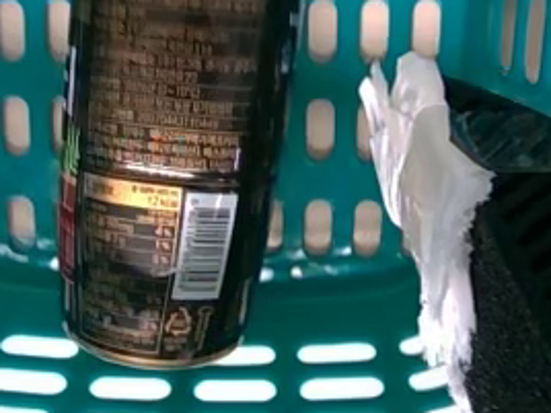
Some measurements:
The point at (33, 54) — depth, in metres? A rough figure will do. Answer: 0.28 m
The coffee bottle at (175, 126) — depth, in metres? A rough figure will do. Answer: 0.21 m
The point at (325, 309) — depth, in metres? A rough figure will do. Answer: 0.30 m
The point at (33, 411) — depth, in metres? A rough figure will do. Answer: 0.25 m
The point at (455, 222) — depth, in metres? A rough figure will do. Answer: 0.10 m
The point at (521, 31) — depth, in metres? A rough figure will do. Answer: 0.24 m
